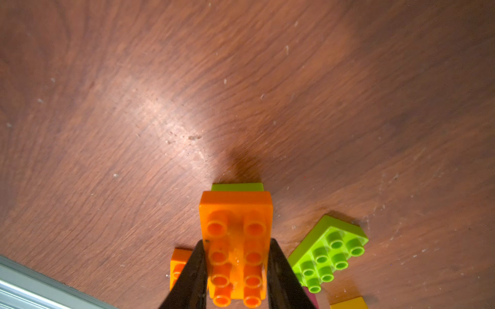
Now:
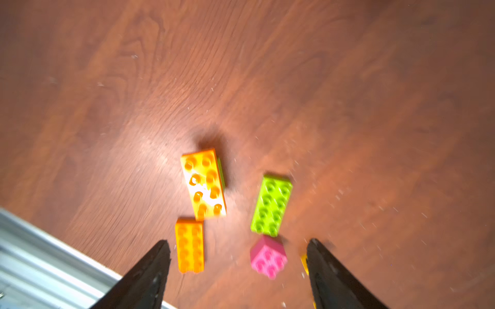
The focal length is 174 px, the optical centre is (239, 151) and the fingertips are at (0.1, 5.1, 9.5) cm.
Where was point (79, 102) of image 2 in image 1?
out of view
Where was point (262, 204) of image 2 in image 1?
[310, 256]
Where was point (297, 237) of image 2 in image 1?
[335, 286]
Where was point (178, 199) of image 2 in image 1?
[180, 225]
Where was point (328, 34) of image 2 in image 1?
out of view
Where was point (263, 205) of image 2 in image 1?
[312, 259]
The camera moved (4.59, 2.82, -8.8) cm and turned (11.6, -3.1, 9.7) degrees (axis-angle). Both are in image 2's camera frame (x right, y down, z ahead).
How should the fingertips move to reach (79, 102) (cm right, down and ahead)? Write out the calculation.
Same point in image 1: out of view, so can't triangulate
Depth by eye ~ 17.4 cm
Right of the camera ~ -16.1 cm
Down from the camera ~ -4.6 cm
Offset = (right, down, depth) - fingertips = (-16.1, -4.6, 17.4) - (0.1, 5.1, 9.5) = (-16.2, -9.7, 7.9) cm
Is that point where the fingertips would close? no
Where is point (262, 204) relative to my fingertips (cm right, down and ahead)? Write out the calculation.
Same point in image 1: (310, 256)
Lens distortion: small
With the camera's turn undone = (310, 256) rotated by (-11.6, 3.1, -9.7) degrees = (357, 298)
Shift in x = 357 - 262 = 95 px
Pixels from centre = 357 - 239 = 118 px
Depth = (focal length * move right - pixels from centre * move ahead) / shift = (174 * 4.59 - 118 * (-8.8)) / 95 = (798.66 - (-1038.4)) / 95 = 1837.06 / 95 = 19.3 cm
Right of the camera ~ 2.5 cm
Down from the camera ~ 5.5 cm
Offset = (right, down, depth) - fingertips = (2.5, 5.5, 19.3) - (0.1, 5.1, 9.5) = (2.4, 0.4, 9.8) cm
Is that point where the fingertips would close? no
